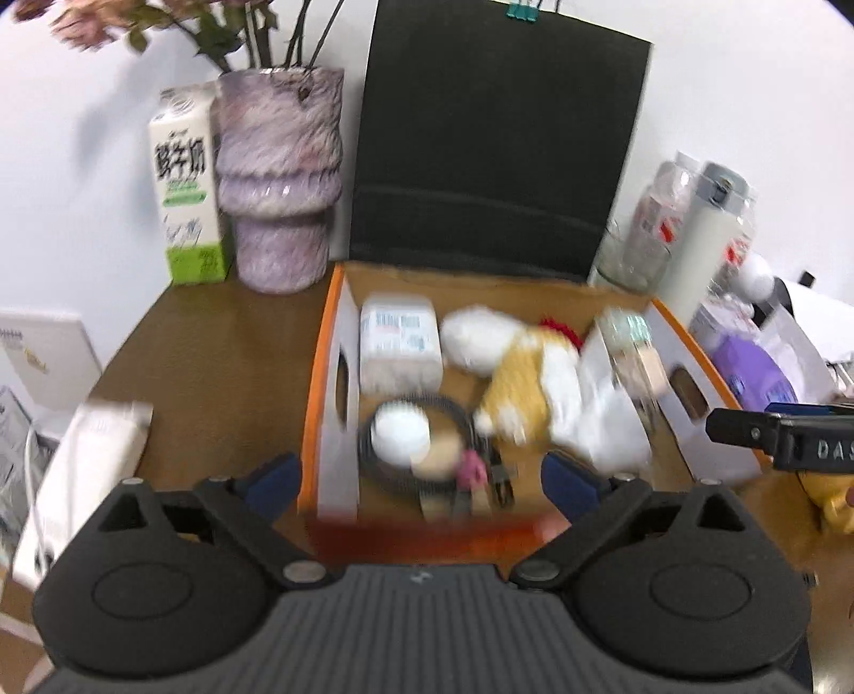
[request] With the photo rotated by one half turn, is the white-and-yellow plush toy to the right or left of the purple vase?
[reply] left
[request] Hit the purple vase from its right side, as seen in the image: would it move toward the picture's middle?
[reply] no
[request] If x were measured leftward from the right edge, which of the milk carton at <184, 186> and the image centre would have the higher x, the centre or the object?
[reply] the object
[request] For someone standing in front of the camera and facing it, is the milk carton at <184, 186> to their right or left?
[reply] right
